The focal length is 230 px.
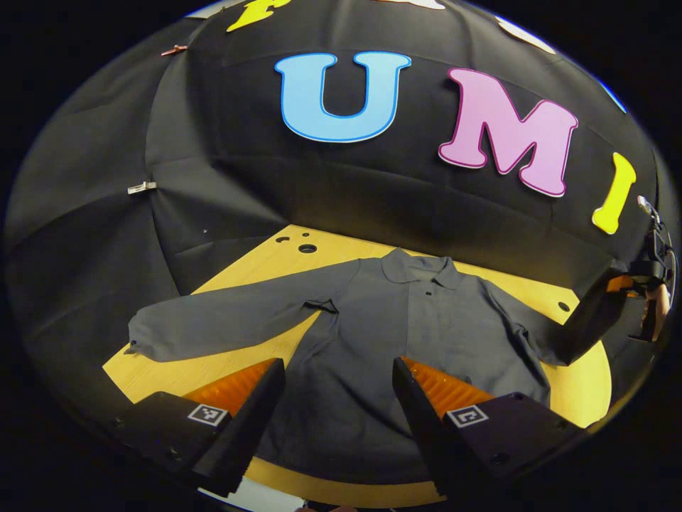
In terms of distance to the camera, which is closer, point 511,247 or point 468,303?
point 468,303

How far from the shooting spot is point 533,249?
487mm

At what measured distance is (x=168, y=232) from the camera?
623 millimetres

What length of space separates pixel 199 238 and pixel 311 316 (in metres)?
0.585

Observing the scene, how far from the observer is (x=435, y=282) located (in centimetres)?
50.8

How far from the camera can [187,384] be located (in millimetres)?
231

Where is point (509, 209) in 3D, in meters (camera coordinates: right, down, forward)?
(0.427, -0.138, 0.454)

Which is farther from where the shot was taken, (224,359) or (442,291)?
(442,291)

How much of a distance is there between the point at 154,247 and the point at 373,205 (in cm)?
73.6

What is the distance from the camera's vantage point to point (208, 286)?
0.456m

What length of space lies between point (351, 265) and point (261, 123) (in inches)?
20.26

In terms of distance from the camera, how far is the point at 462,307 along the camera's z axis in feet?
1.351

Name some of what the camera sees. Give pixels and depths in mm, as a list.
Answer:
- whole garment [383, 334]: 350 mm
- back wall [241, 185]: 688 mm

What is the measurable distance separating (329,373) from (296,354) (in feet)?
0.205

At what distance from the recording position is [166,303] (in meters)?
0.370

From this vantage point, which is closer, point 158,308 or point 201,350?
point 201,350

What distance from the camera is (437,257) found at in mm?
615

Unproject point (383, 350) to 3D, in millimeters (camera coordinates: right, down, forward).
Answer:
(66, 164, 315)
